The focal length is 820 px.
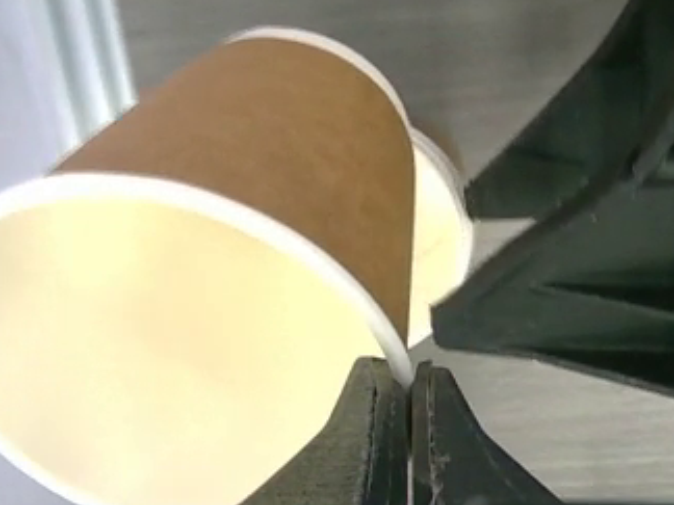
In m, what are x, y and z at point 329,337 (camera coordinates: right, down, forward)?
(-0.001, 0.018, 0.178)

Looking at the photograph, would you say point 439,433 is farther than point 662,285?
No

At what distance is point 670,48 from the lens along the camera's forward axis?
242mm

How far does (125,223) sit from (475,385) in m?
0.280

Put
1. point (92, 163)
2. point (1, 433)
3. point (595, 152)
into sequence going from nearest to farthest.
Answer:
point (92, 163)
point (1, 433)
point (595, 152)

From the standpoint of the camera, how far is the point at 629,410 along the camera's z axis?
400 mm

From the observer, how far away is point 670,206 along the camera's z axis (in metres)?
0.186

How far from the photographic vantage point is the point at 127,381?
0.177 m

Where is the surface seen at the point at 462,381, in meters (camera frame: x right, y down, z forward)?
(0.066, 0.067, 0.419)

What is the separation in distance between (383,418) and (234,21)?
32.6cm

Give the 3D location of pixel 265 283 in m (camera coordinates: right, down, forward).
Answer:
(-0.016, 0.007, 0.187)

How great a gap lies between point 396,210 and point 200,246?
5.2 centimetres

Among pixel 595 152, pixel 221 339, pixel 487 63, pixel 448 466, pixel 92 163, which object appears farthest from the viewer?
pixel 487 63

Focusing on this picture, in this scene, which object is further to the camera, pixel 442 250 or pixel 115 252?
pixel 442 250

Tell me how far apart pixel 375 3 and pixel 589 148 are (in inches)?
6.11

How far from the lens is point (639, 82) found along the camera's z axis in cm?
25.2

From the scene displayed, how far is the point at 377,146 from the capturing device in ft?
0.533

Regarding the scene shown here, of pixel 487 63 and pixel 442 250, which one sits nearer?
pixel 442 250

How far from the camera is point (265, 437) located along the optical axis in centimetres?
17.7

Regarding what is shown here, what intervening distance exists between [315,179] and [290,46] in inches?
2.20

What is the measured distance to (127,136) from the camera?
135mm

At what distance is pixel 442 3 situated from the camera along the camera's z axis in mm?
373

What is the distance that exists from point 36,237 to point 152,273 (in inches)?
1.18
